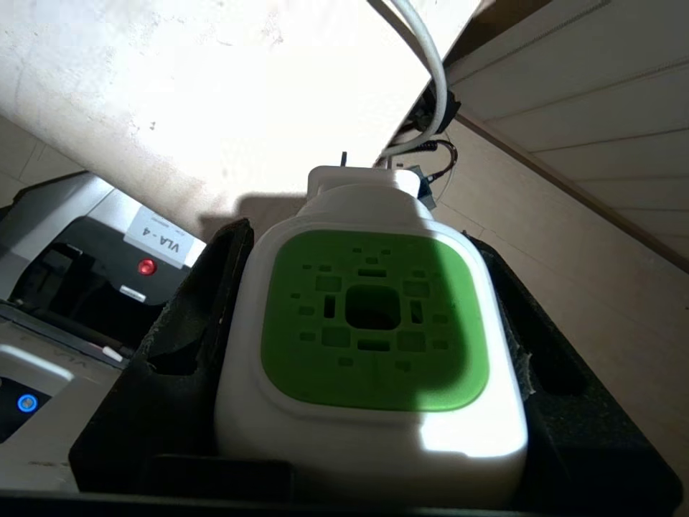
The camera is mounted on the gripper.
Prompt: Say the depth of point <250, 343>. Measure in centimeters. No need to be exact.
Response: Approx. 8 centimetres

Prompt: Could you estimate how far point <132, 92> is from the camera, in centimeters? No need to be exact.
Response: Approx. 25 centimetres

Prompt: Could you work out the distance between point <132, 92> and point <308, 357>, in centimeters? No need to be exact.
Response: Approx. 23 centimetres

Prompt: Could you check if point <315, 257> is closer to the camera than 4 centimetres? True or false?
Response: False

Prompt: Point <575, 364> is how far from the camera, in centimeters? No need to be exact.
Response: Approx. 9 centimetres

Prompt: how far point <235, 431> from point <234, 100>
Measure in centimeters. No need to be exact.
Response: Approx. 22 centimetres

